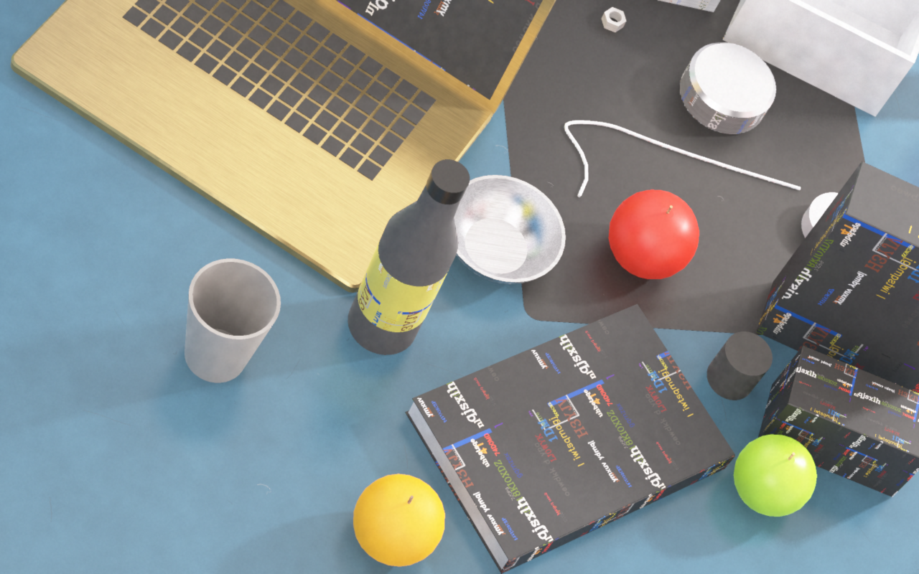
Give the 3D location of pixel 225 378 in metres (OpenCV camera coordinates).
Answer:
(-0.189, 0.074, 1.817)

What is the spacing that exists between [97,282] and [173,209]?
9.9 cm

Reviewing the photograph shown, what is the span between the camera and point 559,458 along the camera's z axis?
183.8 cm

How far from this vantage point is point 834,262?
187.0cm

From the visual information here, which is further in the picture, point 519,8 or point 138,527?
point 519,8

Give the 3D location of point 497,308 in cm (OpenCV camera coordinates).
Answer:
(3.2, 1.8, 192.8)

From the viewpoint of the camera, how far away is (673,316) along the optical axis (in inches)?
77.54

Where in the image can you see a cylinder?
(739, 365)

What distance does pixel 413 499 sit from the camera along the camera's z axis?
1.74 m

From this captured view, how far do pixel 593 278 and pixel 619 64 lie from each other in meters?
0.24

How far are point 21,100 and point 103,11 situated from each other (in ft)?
0.38

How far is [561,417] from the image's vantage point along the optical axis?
1.86m

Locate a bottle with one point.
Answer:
(409, 265)

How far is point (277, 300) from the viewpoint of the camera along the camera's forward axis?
1.77 meters

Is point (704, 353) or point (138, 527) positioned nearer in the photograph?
point (138, 527)

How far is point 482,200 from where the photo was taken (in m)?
1.96

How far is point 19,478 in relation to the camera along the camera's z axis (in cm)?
173.7
